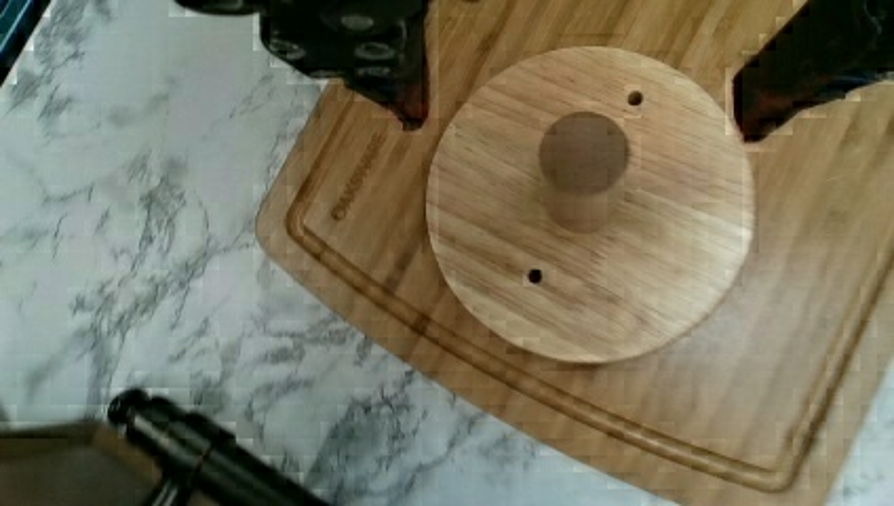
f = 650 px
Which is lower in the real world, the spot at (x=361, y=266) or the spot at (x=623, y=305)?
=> spot at (x=361, y=266)
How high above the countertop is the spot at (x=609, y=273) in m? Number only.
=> 0.040
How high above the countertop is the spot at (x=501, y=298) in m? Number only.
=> 0.041
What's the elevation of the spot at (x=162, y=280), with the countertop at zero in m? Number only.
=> 0.000
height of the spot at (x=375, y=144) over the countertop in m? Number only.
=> 0.019
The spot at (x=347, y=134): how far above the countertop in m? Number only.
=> 0.019
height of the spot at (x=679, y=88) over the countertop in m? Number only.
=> 0.040
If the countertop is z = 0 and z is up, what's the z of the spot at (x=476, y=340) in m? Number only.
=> 0.017
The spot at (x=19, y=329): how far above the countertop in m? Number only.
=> 0.000
